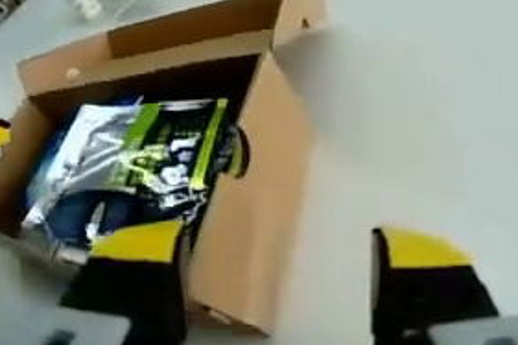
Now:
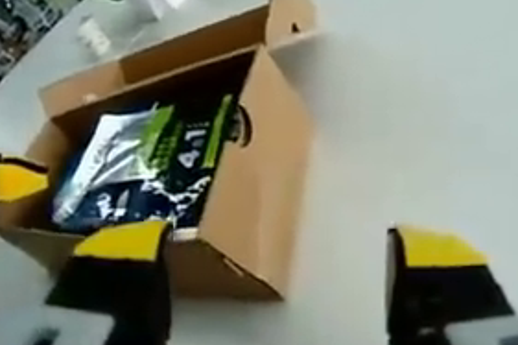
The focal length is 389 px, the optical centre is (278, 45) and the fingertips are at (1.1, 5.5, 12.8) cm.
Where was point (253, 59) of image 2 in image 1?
[256, 64]
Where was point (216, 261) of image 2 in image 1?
[203, 311]
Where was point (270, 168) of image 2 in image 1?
[265, 191]
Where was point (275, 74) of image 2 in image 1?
[278, 78]
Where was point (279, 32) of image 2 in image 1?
[287, 29]
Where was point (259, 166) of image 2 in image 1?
[254, 190]
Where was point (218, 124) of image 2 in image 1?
[210, 135]
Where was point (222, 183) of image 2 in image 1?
[212, 222]
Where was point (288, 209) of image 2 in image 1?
[283, 236]
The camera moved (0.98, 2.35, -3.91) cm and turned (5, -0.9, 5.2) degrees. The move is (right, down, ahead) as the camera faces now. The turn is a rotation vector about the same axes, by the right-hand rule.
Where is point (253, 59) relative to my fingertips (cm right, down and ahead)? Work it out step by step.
Same point in image 1: (256, 64)
Lens distortion: small
Corrected for the turn = (256, 64) rotated by (-5, 0.9, -5.2) degrees = (265, 100)
Shift in y = 100 - 59 = 41 px
Pixels from centre = 100 - 45 = 55 px
Depth = (focal length * move down - pixels from centre * move ahead) / shift = (389 * 2.35 - 55 * (-3.91)) / 41 = (914.15 - (-215.05)) / 41 = 1129.2 / 41 = 27.5 cm
Right of the camera = (x - centre x) * depth / focal length = (253 - 278) * 27.5 / 389 = -1.8 cm
Down from the camera = (y - centre y) * depth / focal length = (59 - 45) * 27.5 / 389 = 1.0 cm
From the fingertips = (right, down, depth) - fingertips = (-1.8, 1.0, 27.5) - (1.1, 5.5, 12.8) = (-2.9, -4.5, 14.7) cm
Is that point where the fingertips would close? no
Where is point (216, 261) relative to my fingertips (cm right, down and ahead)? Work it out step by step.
Same point in image 1: (203, 311)
Lens distortion: too large to triangulate
Depth ≈ 17.3 cm
Right of the camera ≈ -3.1 cm
Down from the camera ≈ 10.9 cm
From the fingertips = (right, down, depth) - fingertips = (-3.1, 10.9, 17.3) - (1.1, 5.5, 12.8) = (-4.2, 5.4, 4.5) cm
Is that point where the fingertips would close? no
